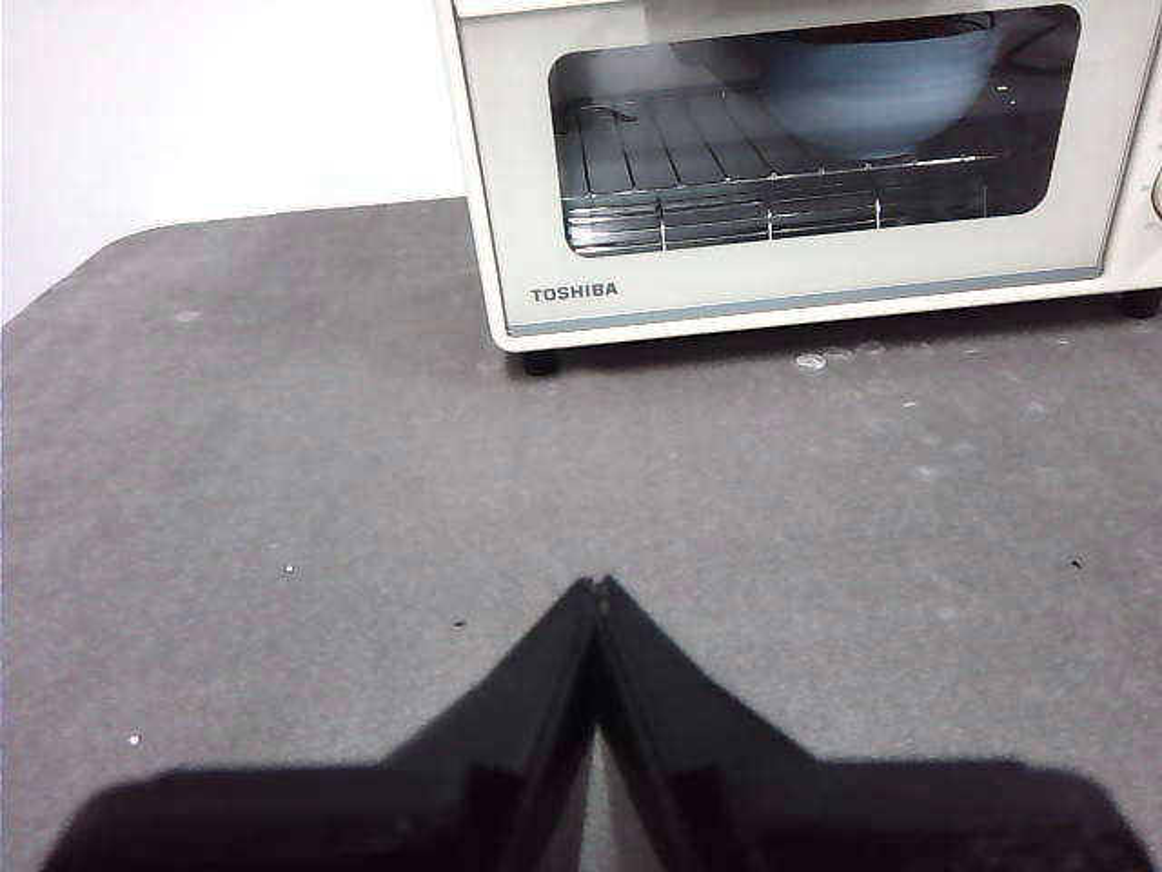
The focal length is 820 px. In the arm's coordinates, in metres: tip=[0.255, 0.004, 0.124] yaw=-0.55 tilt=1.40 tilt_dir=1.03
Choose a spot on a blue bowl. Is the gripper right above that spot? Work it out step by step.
Blue bowl: pixel (865, 100)
Where the gripper would land: below the picture
Gap right in the picture ~ 0.121 m
Gap up in the picture ~ 0.288 m
Picture right, in the arm's axes = (cos(yaw), sin(yaw)) = (cos(-0.55), sin(-0.55)) = (0.853, -0.523)
Picture up, in the arm's axes = (-sin(yaw), cos(yaw)) = (0.523, 0.853)
Move = gap right * picture right + gap up * picture up = 0.121 * (0.853, -0.523) + 0.288 * (0.523, 0.853) = (0.254, 0.182) m
Goal = tip + move = (0.255, 0.004) + (0.254, 0.182) = (0.509, 0.186) m
Distance to move = sqrt(0.254**2 + 0.182**2) = 0.312 m
Lined up (within 0.02 m)? 0.312 >= 0.02, so no
